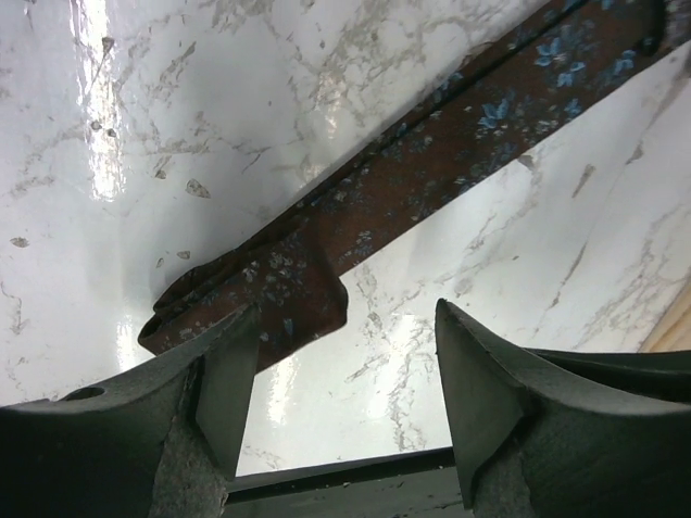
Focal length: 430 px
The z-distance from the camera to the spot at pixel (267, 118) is 18 centimeters.
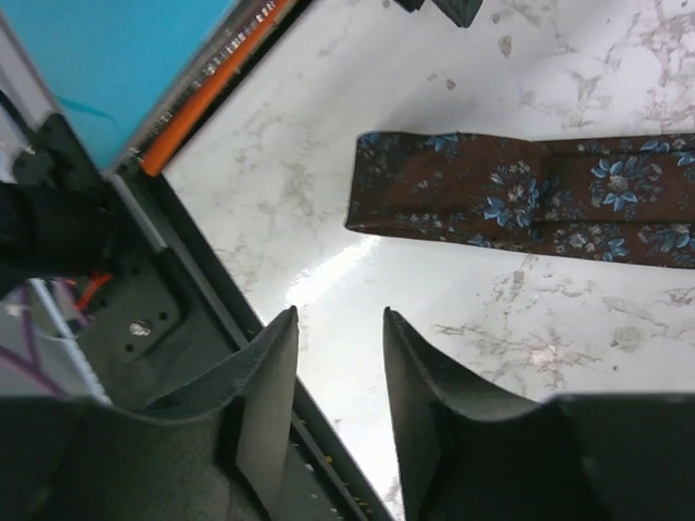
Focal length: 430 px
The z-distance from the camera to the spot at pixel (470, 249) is 24 centimeters.
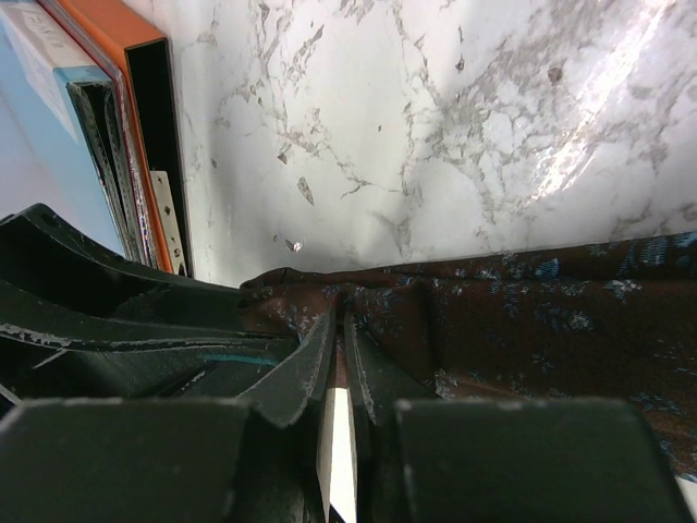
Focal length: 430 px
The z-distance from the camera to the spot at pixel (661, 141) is 8 centimeters.
